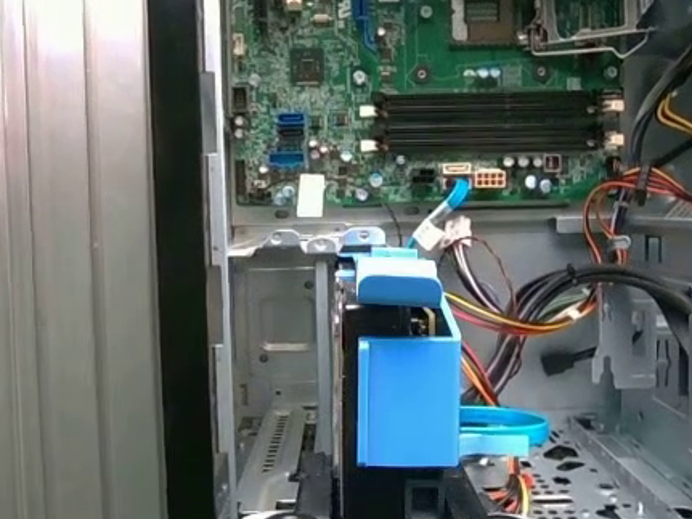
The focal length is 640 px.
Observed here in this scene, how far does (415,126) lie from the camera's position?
0.395 meters

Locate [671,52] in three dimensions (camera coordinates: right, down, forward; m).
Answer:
(0.207, -0.132, 0.398)

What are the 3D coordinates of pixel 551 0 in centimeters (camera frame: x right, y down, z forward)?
(12.6, -15.9, 38.5)

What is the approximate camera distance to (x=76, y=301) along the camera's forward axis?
1.399ft

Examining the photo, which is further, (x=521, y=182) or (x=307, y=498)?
(x=521, y=182)

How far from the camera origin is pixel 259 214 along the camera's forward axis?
40.9 centimetres

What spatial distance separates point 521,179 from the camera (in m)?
0.402

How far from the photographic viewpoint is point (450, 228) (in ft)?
1.336

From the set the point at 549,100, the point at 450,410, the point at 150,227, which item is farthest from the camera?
the point at 150,227

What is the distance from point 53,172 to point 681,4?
395 millimetres

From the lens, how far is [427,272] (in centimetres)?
13.2

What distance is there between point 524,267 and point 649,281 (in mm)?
98

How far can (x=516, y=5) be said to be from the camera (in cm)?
39.2

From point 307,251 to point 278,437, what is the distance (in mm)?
149

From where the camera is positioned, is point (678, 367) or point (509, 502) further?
point (678, 367)

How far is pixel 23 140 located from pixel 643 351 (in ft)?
1.352

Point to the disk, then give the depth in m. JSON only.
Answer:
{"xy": [405, 384], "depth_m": 0.127}

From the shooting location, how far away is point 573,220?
40.9 cm
